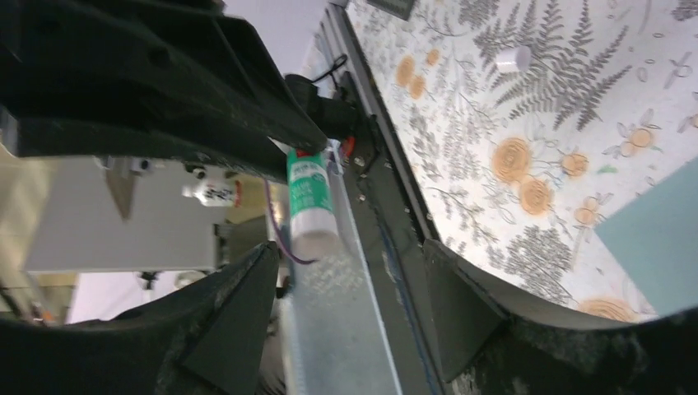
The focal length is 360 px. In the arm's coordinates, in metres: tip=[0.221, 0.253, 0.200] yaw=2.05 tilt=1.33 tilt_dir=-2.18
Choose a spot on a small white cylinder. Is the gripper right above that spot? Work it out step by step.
Small white cylinder: pixel (512, 61)
Going straight down, the gripper lands at: (350, 245)
Gap right in the picture: about -0.046 m (measured parallel to the ground, though from here the point appears right of the landing spot)
Gap up in the picture: about 0.156 m
Picture right, in the arm's axes = (cos(yaw), sin(yaw)) = (cos(2.05), sin(2.05)) = (-0.461, 0.887)
Picture up, in the arm's axes = (-sin(yaw), cos(yaw)) = (-0.887, -0.461)
Move = gap right * picture right + gap up * picture up = -0.046 * (-0.461, 0.887) + 0.156 * (-0.887, -0.461) = (-0.117, -0.113) m
Target = tip + move = (0.221, 0.253) + (-0.117, -0.113) = (0.104, 0.140) m
Length of the move = sqrt((-0.117)^2 + (-0.113)^2) = 0.163 m
Lined up (within 0.02 m)? 0.163 >= 0.02, so no
